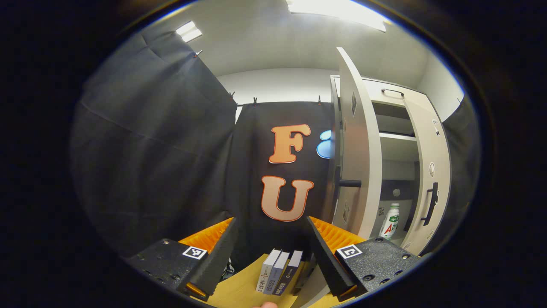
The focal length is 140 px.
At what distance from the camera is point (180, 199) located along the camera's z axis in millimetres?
512

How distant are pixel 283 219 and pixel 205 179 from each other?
0.550 metres

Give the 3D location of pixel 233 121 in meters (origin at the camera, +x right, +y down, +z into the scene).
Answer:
(-0.312, -0.314, 1.056)

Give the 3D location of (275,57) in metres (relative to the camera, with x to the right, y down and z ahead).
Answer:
(0.063, -1.854, 1.739)

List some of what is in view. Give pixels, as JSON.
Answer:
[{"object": "bottle", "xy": [390, 220]}, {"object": "tabletop", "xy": [239, 290]}]

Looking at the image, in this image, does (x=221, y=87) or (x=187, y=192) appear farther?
(x=221, y=87)

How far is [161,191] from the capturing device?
41.3 centimetres

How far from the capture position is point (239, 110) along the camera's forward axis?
3.853ft

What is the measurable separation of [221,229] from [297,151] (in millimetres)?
823

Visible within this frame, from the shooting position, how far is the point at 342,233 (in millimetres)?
96

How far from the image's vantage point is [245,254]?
0.766 meters

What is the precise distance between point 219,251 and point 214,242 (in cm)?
1.3

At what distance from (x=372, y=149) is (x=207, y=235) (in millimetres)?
198

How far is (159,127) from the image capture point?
0.409 metres

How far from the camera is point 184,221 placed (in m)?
0.507

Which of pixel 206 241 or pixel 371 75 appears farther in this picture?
pixel 371 75

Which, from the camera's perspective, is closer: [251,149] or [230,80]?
[251,149]

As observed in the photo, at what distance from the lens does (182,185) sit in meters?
0.541
